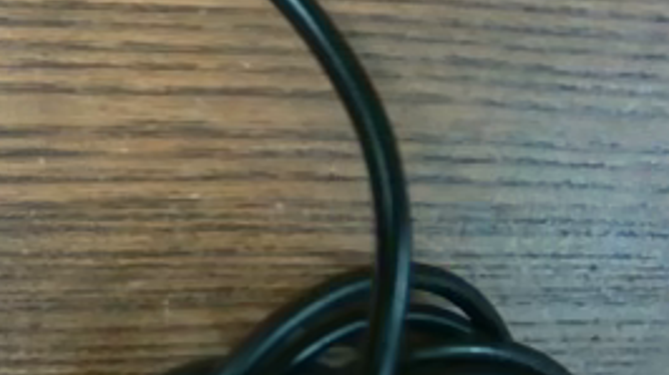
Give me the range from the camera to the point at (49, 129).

The camera is 10.5 cm from the point at (49, 129).

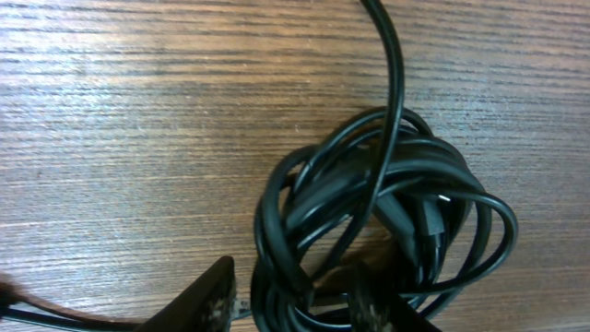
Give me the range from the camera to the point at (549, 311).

The camera is 15.0 cm from the point at (549, 311).

